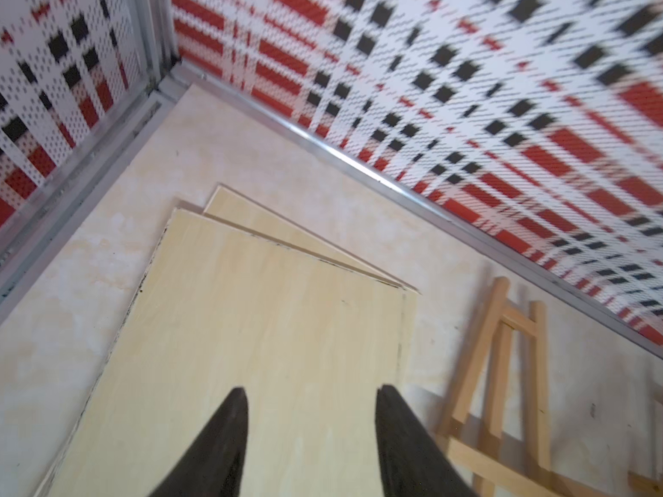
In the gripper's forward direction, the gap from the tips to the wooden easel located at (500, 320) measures 0.26 m.
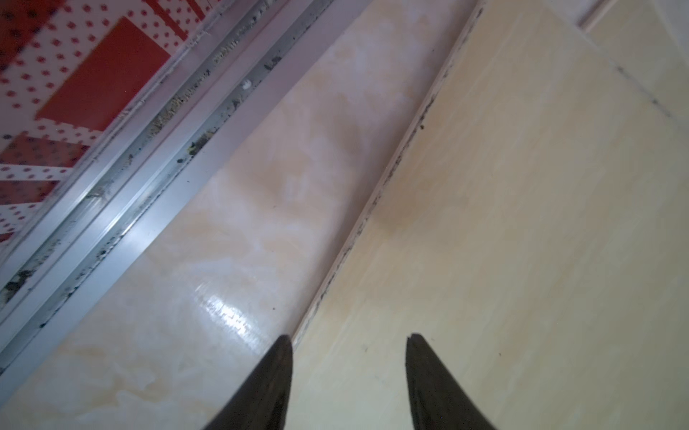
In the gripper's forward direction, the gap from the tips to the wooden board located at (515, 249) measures 0.06 m.
